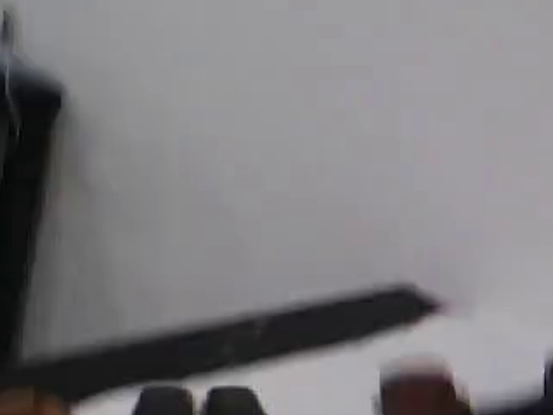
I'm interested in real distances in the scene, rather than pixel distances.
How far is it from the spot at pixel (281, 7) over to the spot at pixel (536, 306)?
Approximately 42 centimeters

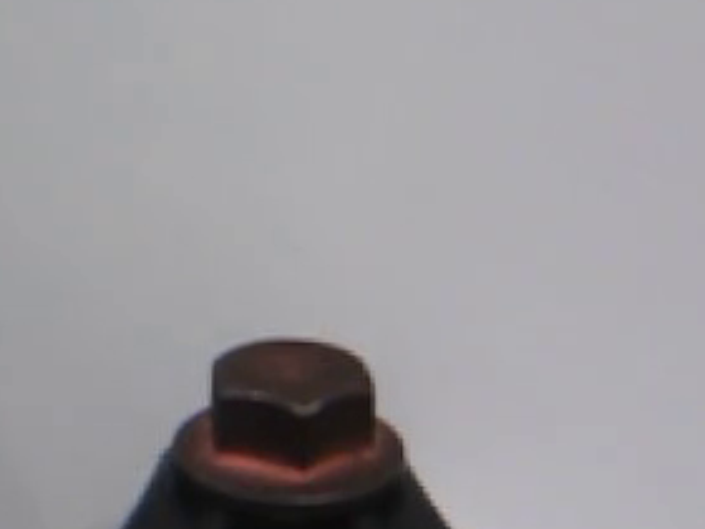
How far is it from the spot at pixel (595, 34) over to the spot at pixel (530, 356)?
Approximately 17 centimeters

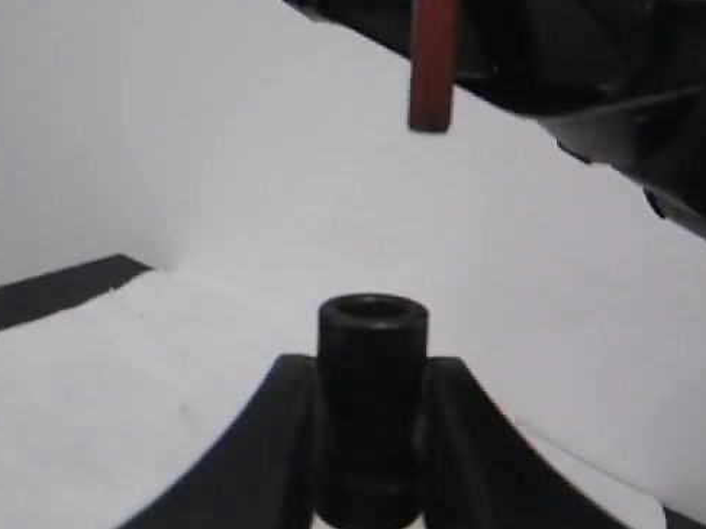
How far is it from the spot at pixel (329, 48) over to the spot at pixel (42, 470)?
Approximately 43 centimeters

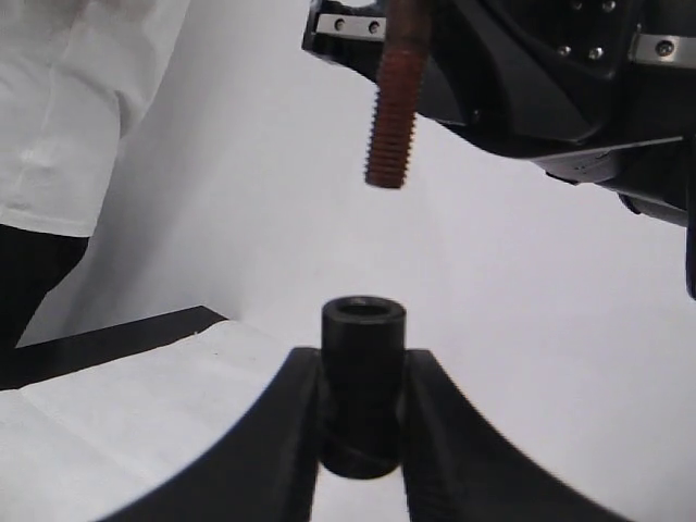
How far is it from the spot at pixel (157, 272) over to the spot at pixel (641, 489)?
Approximately 73 centimeters

